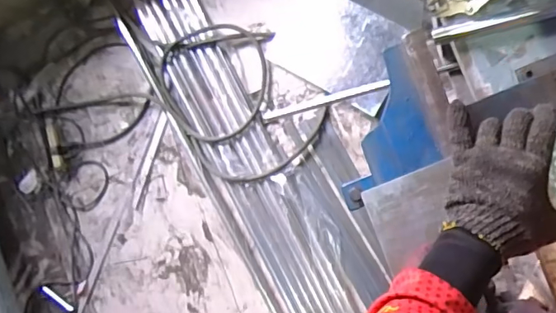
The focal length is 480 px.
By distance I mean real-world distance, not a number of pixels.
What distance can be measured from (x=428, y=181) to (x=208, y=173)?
3.339 ft

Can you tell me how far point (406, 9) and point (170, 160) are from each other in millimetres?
809

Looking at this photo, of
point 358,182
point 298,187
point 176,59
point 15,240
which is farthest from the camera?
point 15,240

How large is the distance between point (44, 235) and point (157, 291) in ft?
1.448

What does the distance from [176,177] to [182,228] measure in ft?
0.513

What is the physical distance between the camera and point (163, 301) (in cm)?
148.3

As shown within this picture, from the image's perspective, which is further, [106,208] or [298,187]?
[106,208]

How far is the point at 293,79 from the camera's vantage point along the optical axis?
1.395 m

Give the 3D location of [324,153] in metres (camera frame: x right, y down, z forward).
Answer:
(0.137, -0.007, 1.352)

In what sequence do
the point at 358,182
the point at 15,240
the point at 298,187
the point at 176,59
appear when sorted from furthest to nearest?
the point at 15,240
the point at 176,59
the point at 298,187
the point at 358,182

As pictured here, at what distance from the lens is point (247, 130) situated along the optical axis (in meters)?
1.414

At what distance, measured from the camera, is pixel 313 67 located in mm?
1373

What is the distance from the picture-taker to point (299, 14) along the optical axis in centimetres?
138.9

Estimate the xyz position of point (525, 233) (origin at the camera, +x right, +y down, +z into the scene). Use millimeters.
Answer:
(228, 70, 407)

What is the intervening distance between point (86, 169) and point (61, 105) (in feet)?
0.709

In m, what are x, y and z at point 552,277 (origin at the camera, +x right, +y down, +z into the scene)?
(0.419, 0.184, 0.662)

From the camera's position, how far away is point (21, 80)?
164.8 centimetres

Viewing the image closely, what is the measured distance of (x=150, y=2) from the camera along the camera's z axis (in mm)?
1519

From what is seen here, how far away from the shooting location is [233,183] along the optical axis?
1.406 metres

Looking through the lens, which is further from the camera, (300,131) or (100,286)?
(100,286)

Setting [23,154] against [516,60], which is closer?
[516,60]

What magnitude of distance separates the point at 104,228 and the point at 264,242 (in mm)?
534

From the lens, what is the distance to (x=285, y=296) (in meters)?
1.354
